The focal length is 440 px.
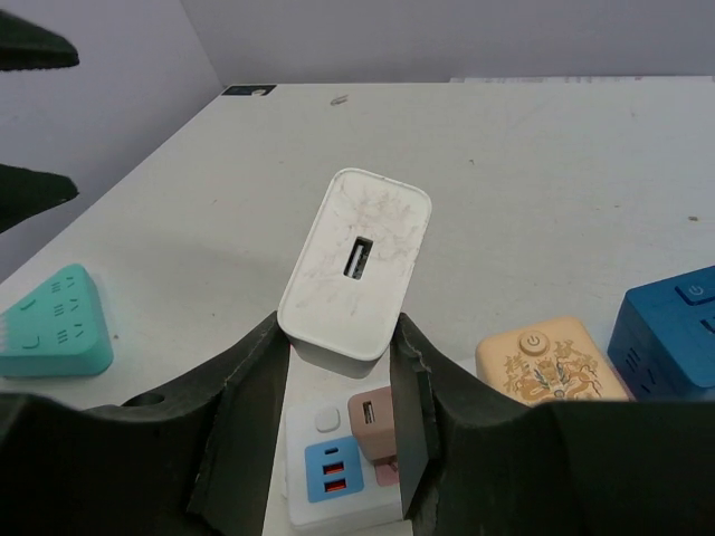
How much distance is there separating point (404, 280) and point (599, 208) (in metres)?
0.333

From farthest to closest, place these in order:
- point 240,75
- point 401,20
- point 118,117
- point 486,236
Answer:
point 240,75 → point 118,117 → point 401,20 → point 486,236

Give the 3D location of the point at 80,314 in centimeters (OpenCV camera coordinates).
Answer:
(-26.8, 3.8, 42.0)

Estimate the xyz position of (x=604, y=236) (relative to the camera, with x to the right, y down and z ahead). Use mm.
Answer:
(206, -32, 363)

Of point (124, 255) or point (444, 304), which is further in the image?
point (124, 255)

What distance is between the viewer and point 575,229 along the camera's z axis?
1.231ft

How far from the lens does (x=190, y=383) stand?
87 mm

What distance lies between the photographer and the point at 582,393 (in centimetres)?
19.6

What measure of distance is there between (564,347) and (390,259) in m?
0.132

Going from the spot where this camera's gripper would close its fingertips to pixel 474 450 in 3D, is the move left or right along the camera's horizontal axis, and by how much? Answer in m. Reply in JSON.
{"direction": "right", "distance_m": 0.019}

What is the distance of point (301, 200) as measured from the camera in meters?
0.505

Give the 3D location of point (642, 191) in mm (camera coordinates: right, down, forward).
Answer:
(253, -74, 385)

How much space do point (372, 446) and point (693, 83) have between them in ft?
1.699

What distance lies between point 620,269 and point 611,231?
4.3 centimetres

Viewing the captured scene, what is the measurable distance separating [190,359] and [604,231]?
375 mm

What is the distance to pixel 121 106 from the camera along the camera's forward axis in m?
0.682

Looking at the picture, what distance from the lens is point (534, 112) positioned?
506mm

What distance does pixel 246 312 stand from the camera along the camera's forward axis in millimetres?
410

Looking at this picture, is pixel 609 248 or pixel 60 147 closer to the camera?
pixel 609 248

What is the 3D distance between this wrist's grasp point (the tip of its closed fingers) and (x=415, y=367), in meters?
0.057

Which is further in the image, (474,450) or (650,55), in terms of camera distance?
(650,55)

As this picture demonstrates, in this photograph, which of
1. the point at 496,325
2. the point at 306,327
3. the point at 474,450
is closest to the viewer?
the point at 474,450

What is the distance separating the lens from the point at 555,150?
45.2 centimetres

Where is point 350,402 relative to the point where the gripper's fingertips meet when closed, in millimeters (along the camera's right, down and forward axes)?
(2, 53, 90)

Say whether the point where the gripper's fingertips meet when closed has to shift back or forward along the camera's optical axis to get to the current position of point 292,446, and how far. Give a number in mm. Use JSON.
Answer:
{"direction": "forward", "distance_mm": 128}

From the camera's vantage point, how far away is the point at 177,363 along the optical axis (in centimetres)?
38.9

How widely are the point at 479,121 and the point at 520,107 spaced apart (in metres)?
0.050
